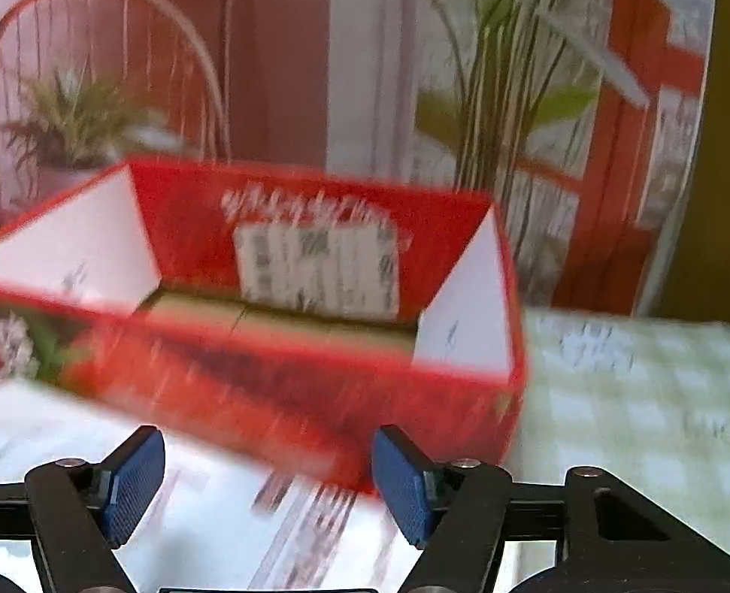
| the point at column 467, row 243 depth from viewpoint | 17 inches |
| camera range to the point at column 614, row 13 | 18 inches |
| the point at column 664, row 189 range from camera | 21 inches |
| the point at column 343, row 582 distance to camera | 7 inches |
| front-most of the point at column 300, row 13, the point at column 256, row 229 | The point at column 256, row 229 |
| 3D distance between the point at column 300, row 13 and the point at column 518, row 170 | 11 inches |
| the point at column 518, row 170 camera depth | 23 inches |
